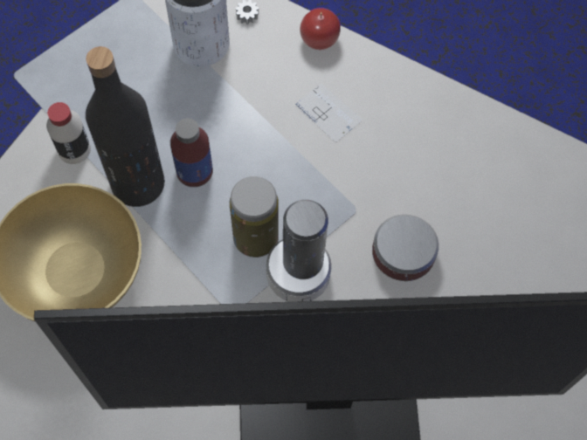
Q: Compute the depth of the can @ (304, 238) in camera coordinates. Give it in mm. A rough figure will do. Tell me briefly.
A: About 1052 millimeters from the camera.
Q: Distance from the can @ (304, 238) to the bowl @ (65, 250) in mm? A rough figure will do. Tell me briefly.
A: Approximately 362 millimeters.
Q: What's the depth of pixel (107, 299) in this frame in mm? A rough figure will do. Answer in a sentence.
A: The depth is 1178 millimeters.
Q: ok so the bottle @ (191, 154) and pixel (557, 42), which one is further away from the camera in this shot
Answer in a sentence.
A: The more distant is pixel (557, 42).
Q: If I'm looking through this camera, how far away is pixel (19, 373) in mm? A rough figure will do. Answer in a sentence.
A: The depth is 1152 millimeters.
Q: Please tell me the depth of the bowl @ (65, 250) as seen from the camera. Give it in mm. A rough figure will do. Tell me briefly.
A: Roughly 1219 millimeters from the viewpoint.
